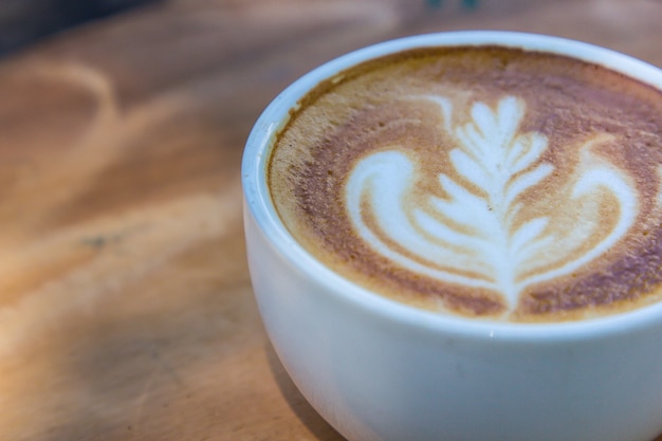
I want to know how far the white foam swirl is from the camera. I need it in inches. Roughly is fine.
Answer:
9 inches.
How far away does pixel (522, 207) sit from the point where this was shot? I need it in inches. Roughly is fine.
Answer:
9 inches.
Is pixel (604, 202) less than 11 inches from the camera? True or false?
Answer:
True.
From this vantage point, how far off is pixel (547, 199)? I need it in inches. Roughly is fine.
Answer:
9 inches.
please estimate depth for pixel (332, 224)
I need it in inches. Roughly is fine.
Answer:
9 inches.
